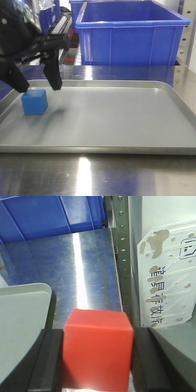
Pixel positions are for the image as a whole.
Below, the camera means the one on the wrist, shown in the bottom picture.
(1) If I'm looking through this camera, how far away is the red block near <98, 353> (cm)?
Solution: ~9.8 cm
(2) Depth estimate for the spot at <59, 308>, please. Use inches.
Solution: ~14.7 in
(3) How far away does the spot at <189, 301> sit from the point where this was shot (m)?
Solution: ~1.049 m
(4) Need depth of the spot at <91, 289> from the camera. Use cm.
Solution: ~39.2 cm
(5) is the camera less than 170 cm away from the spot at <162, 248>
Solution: yep
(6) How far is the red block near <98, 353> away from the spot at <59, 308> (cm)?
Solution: ~28.4 cm
